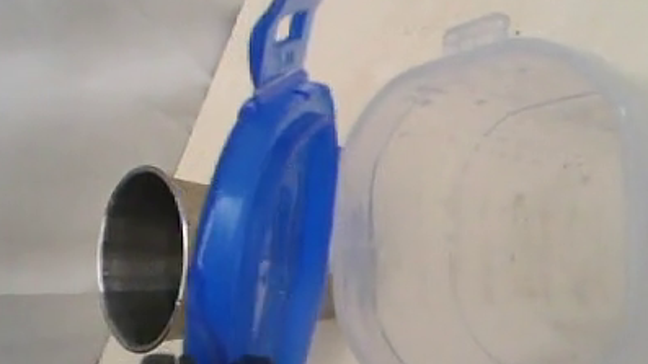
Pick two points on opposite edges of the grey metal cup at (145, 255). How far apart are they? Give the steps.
Real size ~ 8.8 cm
Opposite edges: (130, 349), (160, 170)
Size in pixels = sqrt((160 - 130)**2 + (349 - 170)**2) = 181 px
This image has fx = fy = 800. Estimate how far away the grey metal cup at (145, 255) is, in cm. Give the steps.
Depth = focal length * real size / size in pixels = 800 * 8.8 / 181 = 38.9 cm
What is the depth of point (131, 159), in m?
0.58
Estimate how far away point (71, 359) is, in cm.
67.7
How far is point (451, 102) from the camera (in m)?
0.21
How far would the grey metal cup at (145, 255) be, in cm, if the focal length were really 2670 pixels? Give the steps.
Depth = focal length * real size / size in pixels = 2670 * 8.8 / 181 = 129.8 cm
